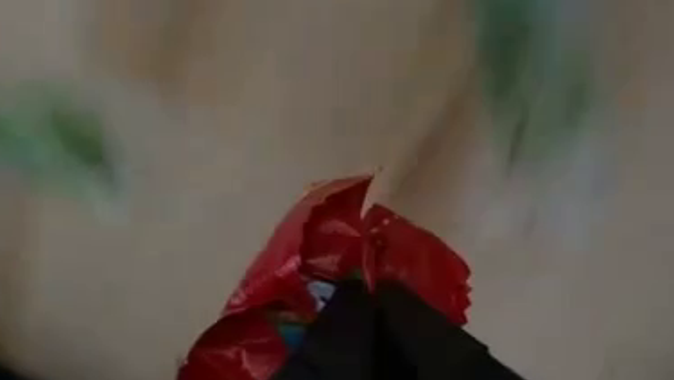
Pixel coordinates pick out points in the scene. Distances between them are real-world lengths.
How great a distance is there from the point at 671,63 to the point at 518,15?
3.6cm

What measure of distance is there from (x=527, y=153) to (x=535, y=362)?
0.230ft

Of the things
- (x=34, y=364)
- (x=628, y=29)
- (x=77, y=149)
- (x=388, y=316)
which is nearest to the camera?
(x=388, y=316)

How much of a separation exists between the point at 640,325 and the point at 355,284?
0.110 m

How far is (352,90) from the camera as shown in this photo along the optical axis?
5.75 inches

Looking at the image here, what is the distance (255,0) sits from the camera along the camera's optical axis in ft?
0.455

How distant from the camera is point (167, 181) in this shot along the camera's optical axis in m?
0.164

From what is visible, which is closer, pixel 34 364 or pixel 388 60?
pixel 388 60

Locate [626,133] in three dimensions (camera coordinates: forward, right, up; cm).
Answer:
(14.4, 7.0, 1.4)

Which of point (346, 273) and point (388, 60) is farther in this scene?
point (388, 60)

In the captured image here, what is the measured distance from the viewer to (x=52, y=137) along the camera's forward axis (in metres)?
0.161

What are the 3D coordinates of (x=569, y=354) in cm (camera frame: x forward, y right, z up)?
(17.6, 6.9, -4.9)

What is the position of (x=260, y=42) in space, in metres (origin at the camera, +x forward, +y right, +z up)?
(0.143, -0.019, 0.036)

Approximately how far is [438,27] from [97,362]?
0.162 metres

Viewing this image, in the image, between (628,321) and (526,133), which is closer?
(526,133)

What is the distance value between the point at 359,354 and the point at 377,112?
0.085 m

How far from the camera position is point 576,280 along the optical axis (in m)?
0.164

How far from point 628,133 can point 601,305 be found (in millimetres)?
52

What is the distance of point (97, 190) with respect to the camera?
16.8 centimetres

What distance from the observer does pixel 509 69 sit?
0.140 metres

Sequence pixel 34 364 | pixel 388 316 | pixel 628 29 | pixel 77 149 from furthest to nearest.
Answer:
pixel 34 364, pixel 77 149, pixel 628 29, pixel 388 316

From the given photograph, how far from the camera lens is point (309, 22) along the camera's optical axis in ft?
0.458

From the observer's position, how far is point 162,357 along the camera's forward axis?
0.645 ft
